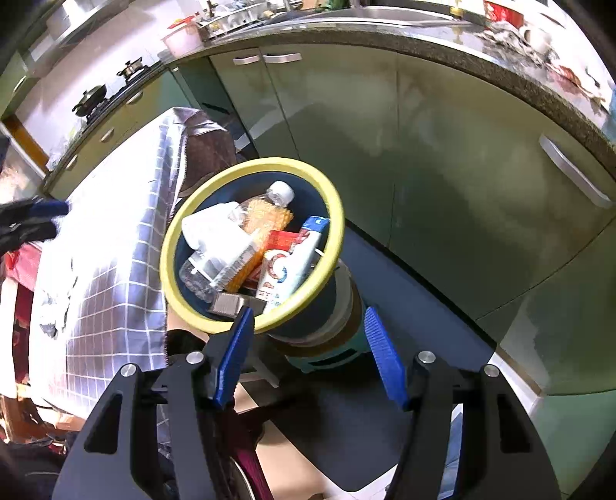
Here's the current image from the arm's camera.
<question>which one closer to camera, the spot at pixel (378, 217) or the spot at pixel (454, 180)?</question>
<answer>spot at pixel (454, 180)</answer>
<question>Note to self: check how much farther the spot at pixel (387, 282) is from the camera than the spot at pixel (243, 181). Give it in cm. Leave out the unit.</question>
<answer>54.0</answer>
<question>I need to know: is the spot at pixel (211, 168) nearer the camera than the spot at pixel (205, 210) is?</question>
<answer>no</answer>
